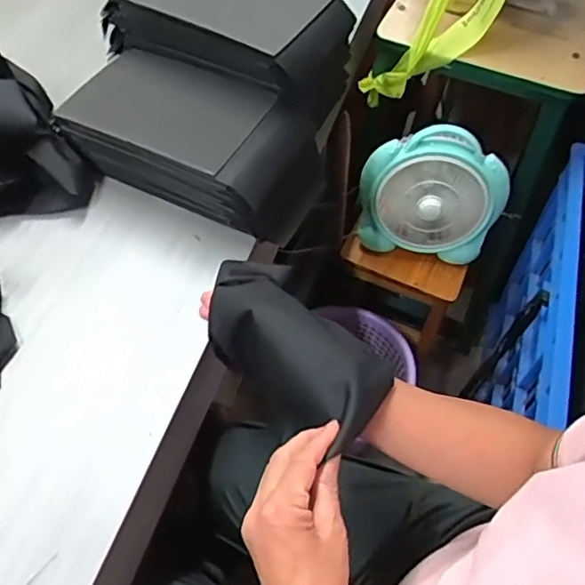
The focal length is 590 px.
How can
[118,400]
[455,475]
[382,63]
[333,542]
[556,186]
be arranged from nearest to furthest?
[333,542] < [455,475] < [118,400] < [382,63] < [556,186]

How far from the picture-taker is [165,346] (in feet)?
2.118

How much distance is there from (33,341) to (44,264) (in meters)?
0.095

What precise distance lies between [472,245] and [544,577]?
792 millimetres

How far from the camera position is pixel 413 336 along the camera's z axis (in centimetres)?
117.4

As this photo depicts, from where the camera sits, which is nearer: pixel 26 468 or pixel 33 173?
pixel 26 468

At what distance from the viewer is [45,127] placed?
0.686m

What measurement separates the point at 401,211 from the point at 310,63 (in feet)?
1.403

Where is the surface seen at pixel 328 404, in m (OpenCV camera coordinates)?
(0.028, 0.086, 0.455)

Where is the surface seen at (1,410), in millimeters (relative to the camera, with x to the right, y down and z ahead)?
(-281, 114, 570)

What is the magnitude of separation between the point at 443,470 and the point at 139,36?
1.979ft

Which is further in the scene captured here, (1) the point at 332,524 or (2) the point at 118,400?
(2) the point at 118,400

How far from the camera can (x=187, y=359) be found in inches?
25.06

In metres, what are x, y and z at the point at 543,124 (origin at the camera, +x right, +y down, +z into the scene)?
(0.416, -0.279, 0.981)

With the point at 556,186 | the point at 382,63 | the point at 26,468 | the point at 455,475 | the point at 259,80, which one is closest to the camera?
the point at 455,475

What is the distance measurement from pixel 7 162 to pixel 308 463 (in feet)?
1.664

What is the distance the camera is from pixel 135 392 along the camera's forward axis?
2.029 ft

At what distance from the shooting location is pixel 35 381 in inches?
23.47

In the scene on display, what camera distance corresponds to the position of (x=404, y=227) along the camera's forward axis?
106.6cm

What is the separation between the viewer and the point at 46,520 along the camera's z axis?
52.7 cm

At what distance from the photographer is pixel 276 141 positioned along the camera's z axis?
2.269 feet

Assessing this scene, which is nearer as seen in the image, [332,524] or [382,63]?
[332,524]

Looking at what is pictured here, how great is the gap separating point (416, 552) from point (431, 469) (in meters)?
0.123
